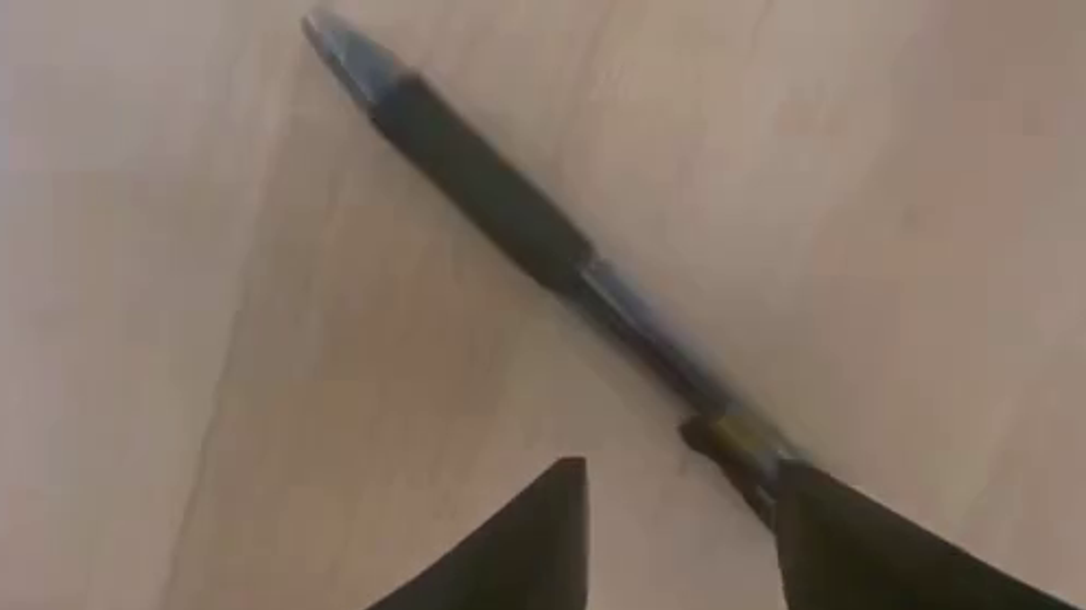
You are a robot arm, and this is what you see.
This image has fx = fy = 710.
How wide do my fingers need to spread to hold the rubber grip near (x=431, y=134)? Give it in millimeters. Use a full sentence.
To grasp the rubber grip near (x=431, y=134), the gripper must open about 11 mm.

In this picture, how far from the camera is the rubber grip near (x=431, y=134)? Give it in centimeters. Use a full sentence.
The range from the camera to the rubber grip near (x=431, y=134) is 11.5 cm.

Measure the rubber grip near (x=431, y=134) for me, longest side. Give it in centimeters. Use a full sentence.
Lengthwise, the rubber grip near (x=431, y=134) comes in at around 4.2 cm.

